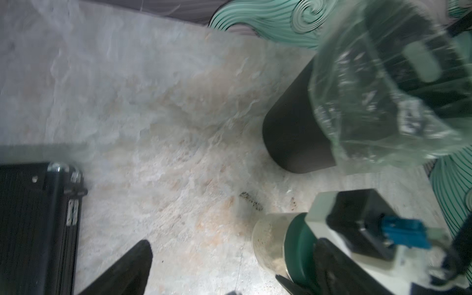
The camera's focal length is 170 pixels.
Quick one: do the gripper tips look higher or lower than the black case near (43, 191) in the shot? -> Lower.
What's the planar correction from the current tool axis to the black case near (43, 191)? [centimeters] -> 24.8 centimeters left / 5.3 centimeters down.
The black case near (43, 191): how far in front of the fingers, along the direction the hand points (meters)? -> 0.108 meters.
